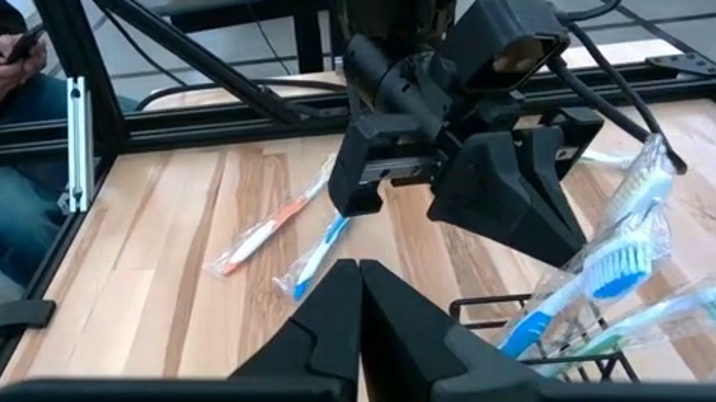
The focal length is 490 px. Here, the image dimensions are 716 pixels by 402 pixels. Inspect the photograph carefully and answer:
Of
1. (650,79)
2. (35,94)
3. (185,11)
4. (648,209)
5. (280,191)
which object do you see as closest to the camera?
(648,209)

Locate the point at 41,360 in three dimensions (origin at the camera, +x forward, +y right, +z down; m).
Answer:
(0.361, -0.248, 0.125)

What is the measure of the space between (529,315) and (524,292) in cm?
17.5

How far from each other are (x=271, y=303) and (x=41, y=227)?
0.774 meters

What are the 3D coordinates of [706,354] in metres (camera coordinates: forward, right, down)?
(0.357, 0.236, 0.105)

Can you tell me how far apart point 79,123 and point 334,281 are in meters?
0.531

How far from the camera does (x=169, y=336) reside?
377mm

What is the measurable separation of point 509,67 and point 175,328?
1.009 feet

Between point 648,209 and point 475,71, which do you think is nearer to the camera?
point 648,209

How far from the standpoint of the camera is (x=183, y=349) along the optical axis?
1.202 ft

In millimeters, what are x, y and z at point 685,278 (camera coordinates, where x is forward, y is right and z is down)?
(409, 256, 61)

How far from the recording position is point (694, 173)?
0.512 meters

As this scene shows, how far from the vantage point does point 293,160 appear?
560mm

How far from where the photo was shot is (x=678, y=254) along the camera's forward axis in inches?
16.88

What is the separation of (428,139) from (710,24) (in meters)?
3.549

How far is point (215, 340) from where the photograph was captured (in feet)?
1.225

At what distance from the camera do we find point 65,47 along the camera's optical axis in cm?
49.3

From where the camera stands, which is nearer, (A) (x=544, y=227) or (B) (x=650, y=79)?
(A) (x=544, y=227)

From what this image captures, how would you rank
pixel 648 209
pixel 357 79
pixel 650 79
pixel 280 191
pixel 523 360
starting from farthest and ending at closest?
pixel 650 79, pixel 280 191, pixel 357 79, pixel 523 360, pixel 648 209

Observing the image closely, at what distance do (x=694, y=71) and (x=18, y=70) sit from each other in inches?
42.89

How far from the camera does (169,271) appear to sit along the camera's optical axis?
17.02 inches

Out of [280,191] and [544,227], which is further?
[280,191]

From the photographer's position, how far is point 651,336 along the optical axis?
22.8cm
